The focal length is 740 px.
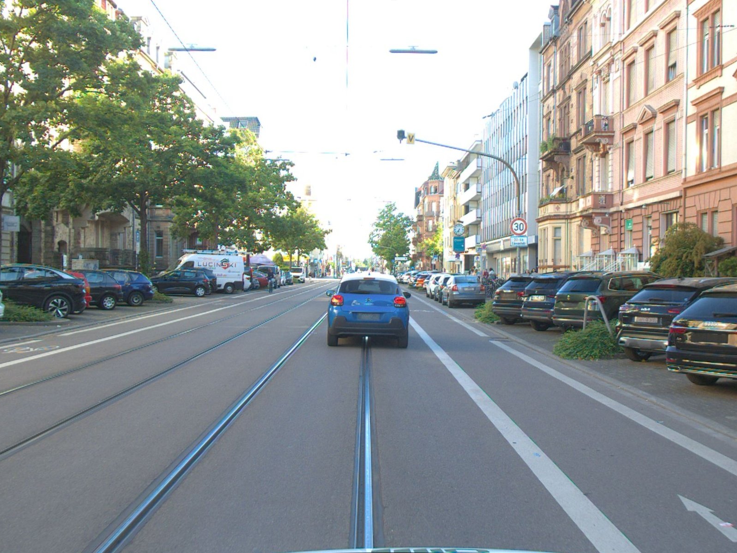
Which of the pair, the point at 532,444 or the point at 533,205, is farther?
the point at 533,205

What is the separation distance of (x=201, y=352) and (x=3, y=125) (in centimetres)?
821

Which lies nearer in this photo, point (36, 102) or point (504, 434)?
point (504, 434)

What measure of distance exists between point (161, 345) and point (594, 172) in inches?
1240

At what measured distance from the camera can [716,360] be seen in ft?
31.7

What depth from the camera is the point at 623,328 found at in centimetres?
1348

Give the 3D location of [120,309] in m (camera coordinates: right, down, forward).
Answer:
(-9.77, 1.23, 29.63)

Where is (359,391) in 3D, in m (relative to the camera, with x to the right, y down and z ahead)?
(-0.11, 1.41, 9.57)

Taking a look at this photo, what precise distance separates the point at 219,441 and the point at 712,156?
2560 centimetres

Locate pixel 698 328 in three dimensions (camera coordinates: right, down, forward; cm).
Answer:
(444, 67, 989)

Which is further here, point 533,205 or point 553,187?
point 533,205

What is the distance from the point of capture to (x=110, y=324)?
23.1m

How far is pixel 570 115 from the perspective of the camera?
46535 millimetres

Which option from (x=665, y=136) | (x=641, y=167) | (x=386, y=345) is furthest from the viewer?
(x=641, y=167)

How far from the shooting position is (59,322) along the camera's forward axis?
2174 cm

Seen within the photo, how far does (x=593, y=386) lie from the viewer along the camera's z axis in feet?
35.7

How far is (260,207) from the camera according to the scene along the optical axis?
5358 cm

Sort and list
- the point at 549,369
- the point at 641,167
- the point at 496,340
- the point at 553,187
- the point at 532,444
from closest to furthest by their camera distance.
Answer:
the point at 532,444, the point at 549,369, the point at 496,340, the point at 641,167, the point at 553,187

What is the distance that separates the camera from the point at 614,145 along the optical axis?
37810 mm

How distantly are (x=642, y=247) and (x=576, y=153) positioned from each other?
12.0 metres

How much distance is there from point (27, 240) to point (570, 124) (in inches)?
1279

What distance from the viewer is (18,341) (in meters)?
17.9

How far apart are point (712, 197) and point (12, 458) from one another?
2650 centimetres
